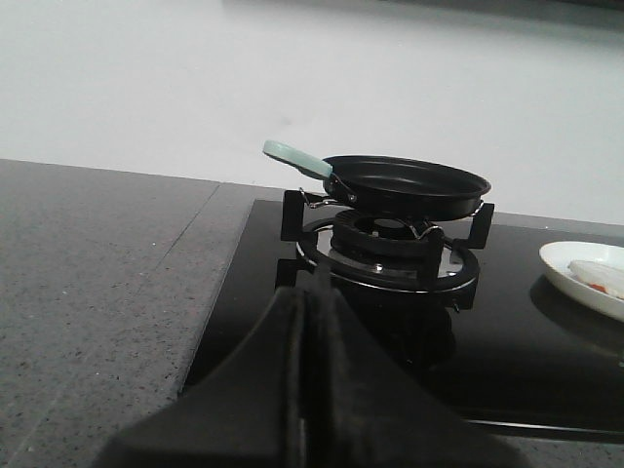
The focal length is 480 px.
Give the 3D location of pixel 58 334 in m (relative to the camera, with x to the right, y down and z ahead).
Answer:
(-0.158, 0.075, 0.302)

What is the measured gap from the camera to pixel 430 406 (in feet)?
0.21

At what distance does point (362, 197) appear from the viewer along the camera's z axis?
39.7 cm

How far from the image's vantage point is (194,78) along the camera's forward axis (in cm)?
68.1

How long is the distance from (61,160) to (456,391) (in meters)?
0.65

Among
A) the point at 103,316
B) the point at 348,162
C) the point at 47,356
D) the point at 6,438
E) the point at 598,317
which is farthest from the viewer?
the point at 348,162

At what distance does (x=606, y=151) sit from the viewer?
722 millimetres

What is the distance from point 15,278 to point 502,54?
0.64 metres

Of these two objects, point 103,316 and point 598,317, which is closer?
point 103,316

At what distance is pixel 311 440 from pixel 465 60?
2.254 feet

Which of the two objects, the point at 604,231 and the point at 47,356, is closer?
the point at 47,356

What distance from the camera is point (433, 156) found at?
72.0 centimetres

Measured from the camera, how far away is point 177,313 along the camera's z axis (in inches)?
13.47

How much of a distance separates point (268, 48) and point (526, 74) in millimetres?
365

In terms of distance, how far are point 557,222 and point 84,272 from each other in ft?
2.11

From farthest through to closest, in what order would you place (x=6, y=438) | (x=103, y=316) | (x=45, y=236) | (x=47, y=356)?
(x=45, y=236), (x=103, y=316), (x=47, y=356), (x=6, y=438)

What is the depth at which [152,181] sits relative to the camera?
27.05 inches

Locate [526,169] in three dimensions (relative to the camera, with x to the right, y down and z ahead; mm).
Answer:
(323, -68, 728)

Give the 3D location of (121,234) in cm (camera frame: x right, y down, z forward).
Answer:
(-18.9, 2.0, 47.7)

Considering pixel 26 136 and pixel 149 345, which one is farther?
pixel 26 136

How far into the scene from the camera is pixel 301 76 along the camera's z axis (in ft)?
2.24

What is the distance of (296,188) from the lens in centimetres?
73.3

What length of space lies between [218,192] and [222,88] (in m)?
0.15
